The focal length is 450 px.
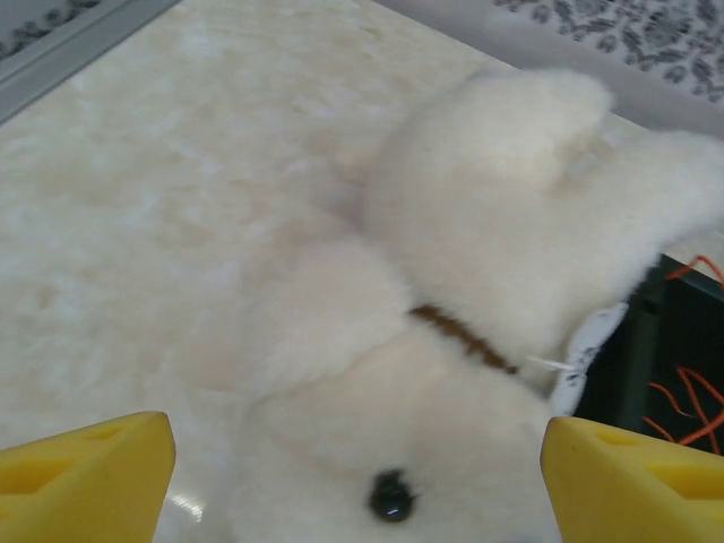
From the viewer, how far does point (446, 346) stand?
0.493ft

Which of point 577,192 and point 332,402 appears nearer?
point 332,402

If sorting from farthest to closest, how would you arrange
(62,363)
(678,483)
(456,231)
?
(62,363)
(456,231)
(678,483)

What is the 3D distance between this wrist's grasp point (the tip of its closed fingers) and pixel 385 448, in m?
0.040

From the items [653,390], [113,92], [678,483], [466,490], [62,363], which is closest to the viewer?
[678,483]

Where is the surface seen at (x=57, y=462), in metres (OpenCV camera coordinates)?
(-0.049, 0.031, 0.072)

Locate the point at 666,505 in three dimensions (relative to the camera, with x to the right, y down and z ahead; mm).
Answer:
(43, 31, 60)

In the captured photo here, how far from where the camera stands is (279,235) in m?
0.276

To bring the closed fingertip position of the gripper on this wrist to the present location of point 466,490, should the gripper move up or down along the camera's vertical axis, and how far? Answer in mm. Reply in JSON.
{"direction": "down", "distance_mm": 24}

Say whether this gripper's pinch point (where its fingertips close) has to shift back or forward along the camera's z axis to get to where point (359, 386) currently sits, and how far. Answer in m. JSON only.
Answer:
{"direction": "forward", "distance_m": 0.043}

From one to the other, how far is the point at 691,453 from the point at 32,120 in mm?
367

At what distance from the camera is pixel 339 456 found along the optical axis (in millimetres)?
131

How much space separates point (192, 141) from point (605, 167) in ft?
0.817

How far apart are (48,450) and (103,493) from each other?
0.013m

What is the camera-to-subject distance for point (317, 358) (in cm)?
13.9

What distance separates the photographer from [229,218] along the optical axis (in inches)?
10.87

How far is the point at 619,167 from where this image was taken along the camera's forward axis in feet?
0.558

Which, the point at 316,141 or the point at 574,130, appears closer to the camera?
the point at 574,130

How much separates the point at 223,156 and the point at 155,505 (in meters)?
0.250

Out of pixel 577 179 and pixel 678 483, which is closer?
pixel 678 483

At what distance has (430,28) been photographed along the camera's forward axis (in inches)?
16.07

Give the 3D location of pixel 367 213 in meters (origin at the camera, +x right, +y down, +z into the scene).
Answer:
(0.006, -0.030, 0.214)

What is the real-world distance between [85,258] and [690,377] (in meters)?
0.351

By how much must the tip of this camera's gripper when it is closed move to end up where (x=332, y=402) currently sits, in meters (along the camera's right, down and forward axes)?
(-0.008, 0.004, 0.042)

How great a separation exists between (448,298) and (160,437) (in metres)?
0.105

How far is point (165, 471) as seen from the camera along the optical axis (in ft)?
0.304

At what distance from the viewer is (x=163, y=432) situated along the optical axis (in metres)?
0.091
